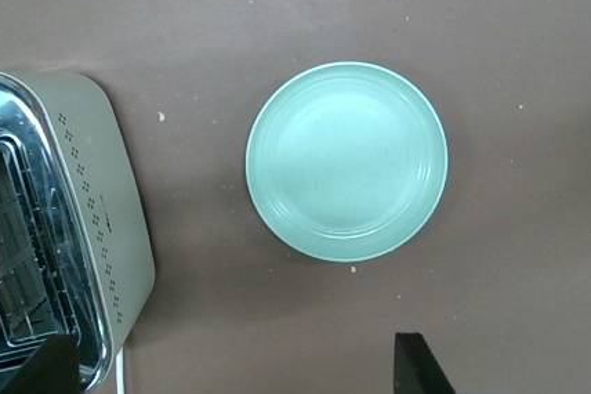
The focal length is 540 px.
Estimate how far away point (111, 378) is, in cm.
57.2
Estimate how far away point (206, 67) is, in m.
0.536
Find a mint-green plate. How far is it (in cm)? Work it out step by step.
Position in the image: (345, 149)
Edge pixels: (246, 161), (446, 161)
Size in pixels = 446 - 246 = 200 px
Physical size ~ 19.8 cm
Depth = focal length * physical size / size in pixels = 540 * 19.8 / 200 = 53.5 cm
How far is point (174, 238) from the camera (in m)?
0.558
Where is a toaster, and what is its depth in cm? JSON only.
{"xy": [21, 152], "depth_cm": 36.3}
